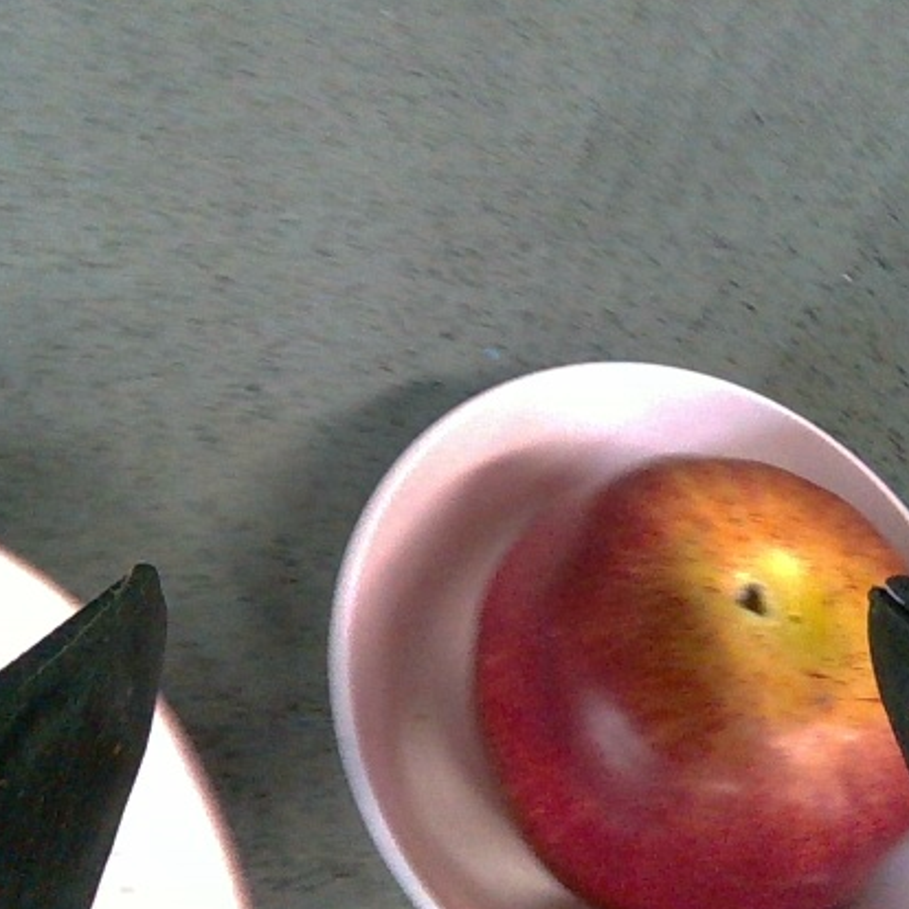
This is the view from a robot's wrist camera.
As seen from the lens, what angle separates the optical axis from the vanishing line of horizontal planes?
59°
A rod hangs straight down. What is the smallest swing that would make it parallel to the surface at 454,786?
86°
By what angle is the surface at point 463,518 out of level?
58°
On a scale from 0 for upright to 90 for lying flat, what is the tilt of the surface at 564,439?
26°
